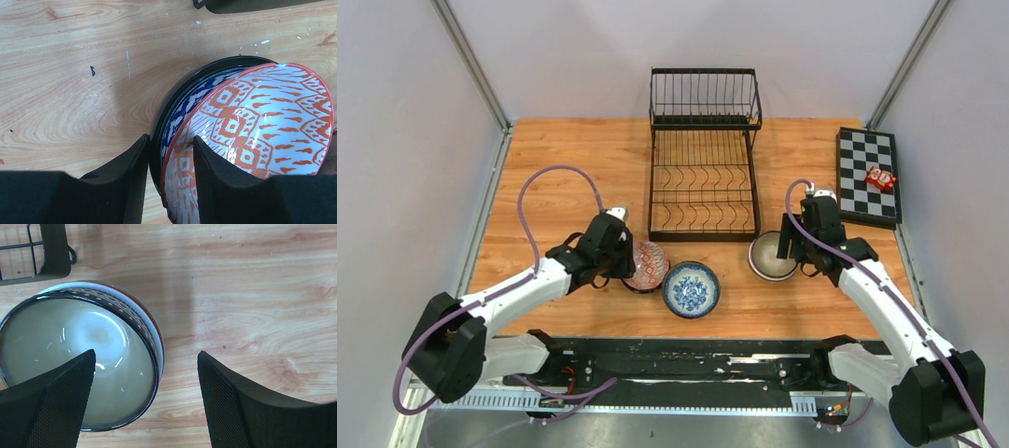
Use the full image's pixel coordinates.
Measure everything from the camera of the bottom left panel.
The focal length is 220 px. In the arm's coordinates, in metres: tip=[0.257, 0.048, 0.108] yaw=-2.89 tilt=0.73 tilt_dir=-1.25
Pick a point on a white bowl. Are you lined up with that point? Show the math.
White bowl: at (157, 342)
Spot straight below the gripper: (145, 354)
Gap right in the picture: about 0.007 m
Gap up in the picture: about 0.006 m
Picture right, in the arm's axes = (cos(yaw), sin(yaw)) = (cos(-2.89), sin(-2.89)) = (-0.969, -0.249)
Picture up, in the arm's axes = (-sin(yaw), cos(yaw)) = (0.249, -0.969)
Move = gap right * picture right + gap up * picture up = 0.007 * (-0.969, -0.249) + 0.006 * (0.249, -0.969) = (-0.005, -0.008) m
New position = tip + move = (0.257, 0.048) + (-0.005, -0.008) = (0.252, 0.040) m
Distance to move = sqrt((-0.005)^2 + (-0.008)^2) = 0.009 m
Lined up (within 0.02 m)? 0.009 < 0.02, so yes
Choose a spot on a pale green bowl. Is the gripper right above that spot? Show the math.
Pale green bowl: at (76, 342)
Spot straight below the gripper: (145, 354)
Gap right in the picture: about -0.064 m
Gap up in the picture: about -0.001 m
Picture right, in the arm's axes = (cos(yaw), sin(yaw)) = (cos(-2.89), sin(-2.89)) = (-0.969, -0.249)
Picture up, in the arm's axes = (-sin(yaw), cos(yaw)) = (0.249, -0.969)
Move = gap right * picture right + gap up * picture up = -0.064 * (-0.969, -0.249) + (-0.001) * (0.249, -0.969) = (0.062, 0.017) m
New position = tip + move = (0.257, 0.048) + (0.062, 0.017) = (0.319, 0.065) m
Distance to move = sqrt(0.062^2 + 0.017^2) = 0.064 m
Lined up (within 0.02 m)? 0.064 >= 0.02, so no
